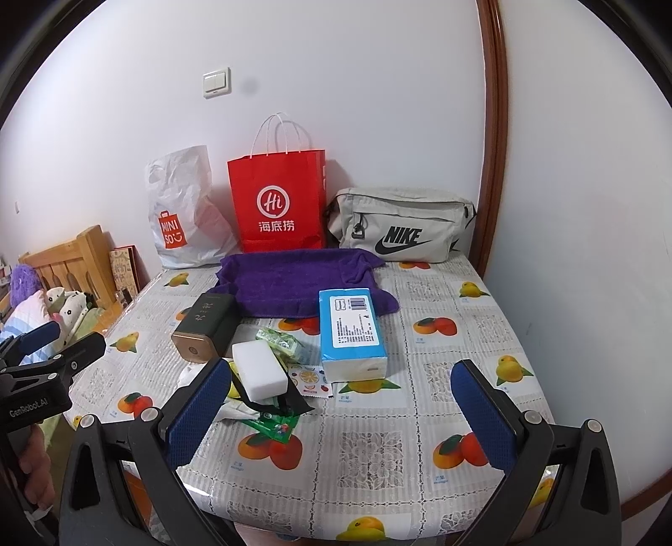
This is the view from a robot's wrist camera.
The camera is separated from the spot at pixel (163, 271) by 64.5 cm.
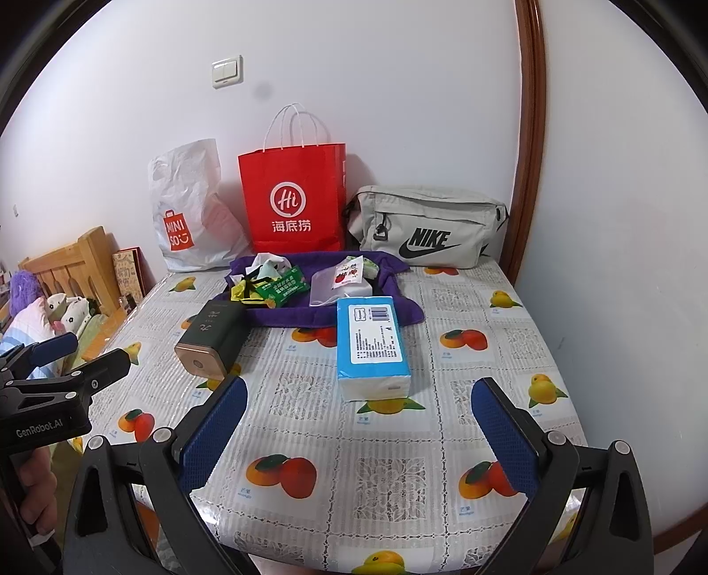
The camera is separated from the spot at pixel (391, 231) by 59.4 cm.
